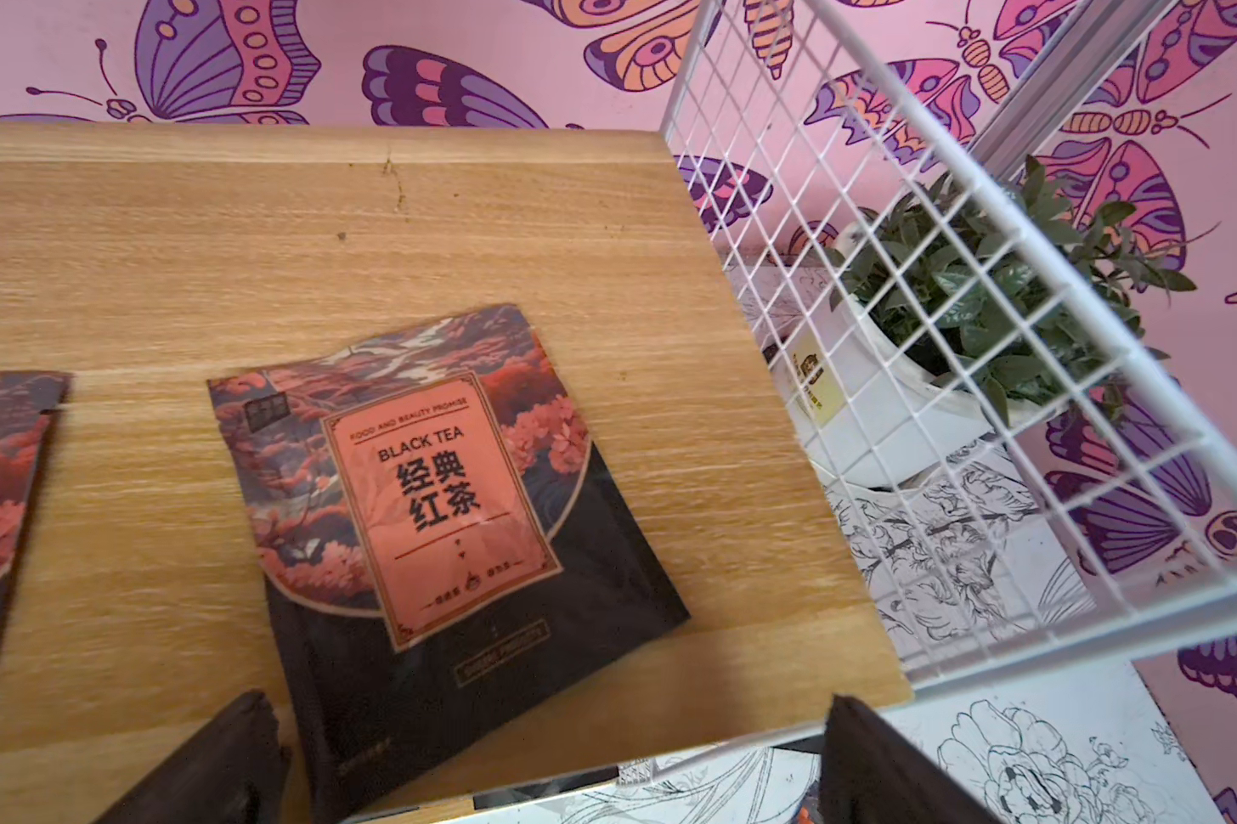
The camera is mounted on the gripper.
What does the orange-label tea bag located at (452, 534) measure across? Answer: approx. 3.5 centimeters
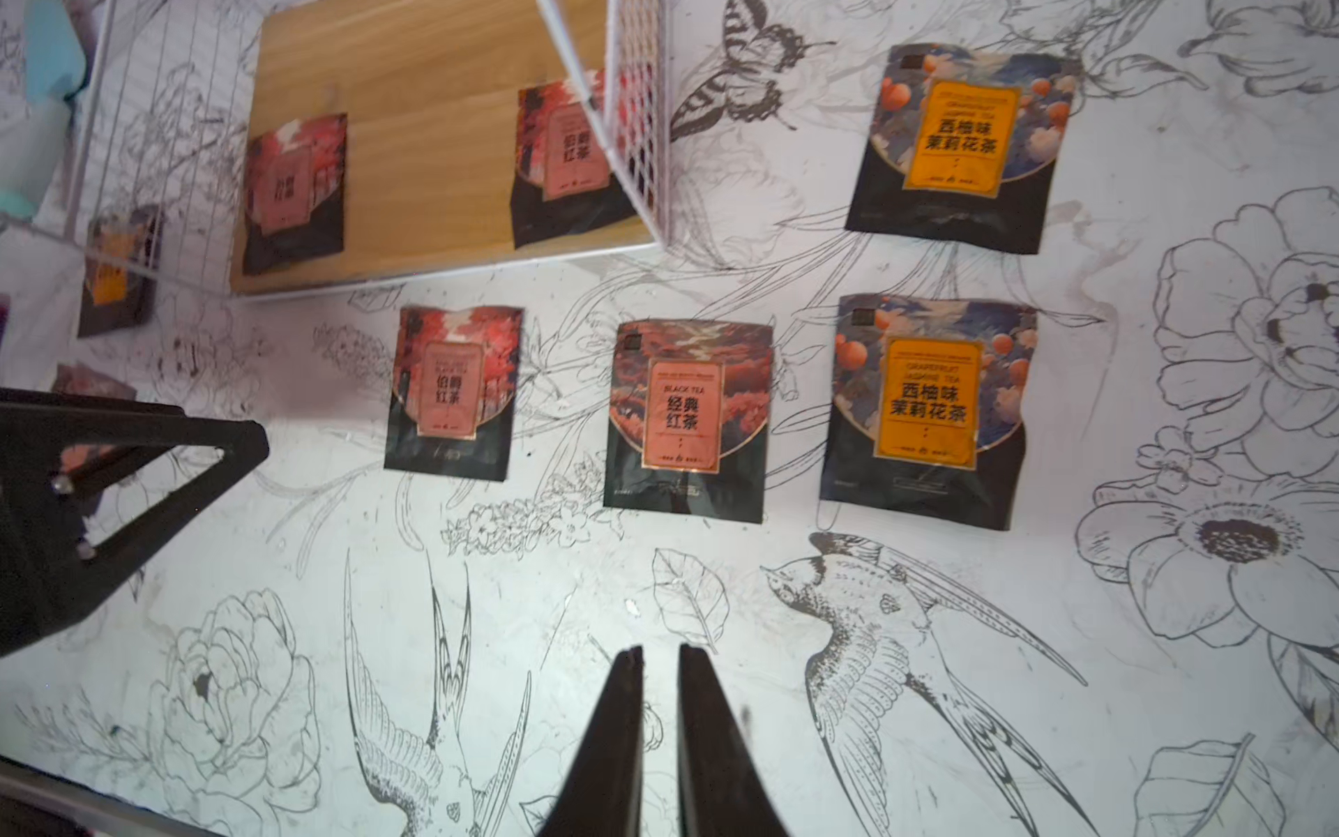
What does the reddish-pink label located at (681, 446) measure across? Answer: approx. 3.7 centimeters
